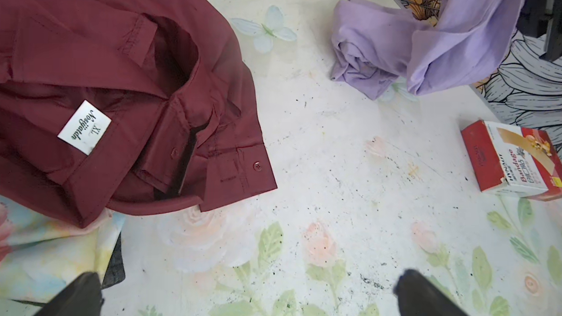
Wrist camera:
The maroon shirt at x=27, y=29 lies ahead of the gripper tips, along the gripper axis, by 15.8 centimetres.
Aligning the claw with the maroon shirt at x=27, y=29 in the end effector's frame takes 15.4 centimetres left and 4.3 centimetres up.
